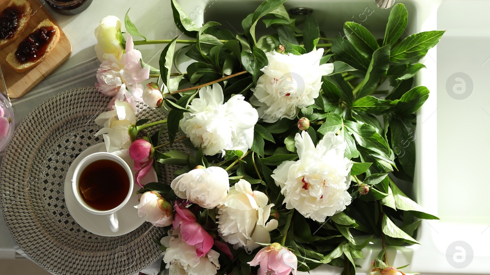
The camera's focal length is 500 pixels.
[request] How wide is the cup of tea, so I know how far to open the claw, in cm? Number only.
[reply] 9.3
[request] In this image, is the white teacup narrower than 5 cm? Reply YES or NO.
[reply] NO
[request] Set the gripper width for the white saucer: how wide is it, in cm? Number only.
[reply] 15.0
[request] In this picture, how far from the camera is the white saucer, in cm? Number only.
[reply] 79.3
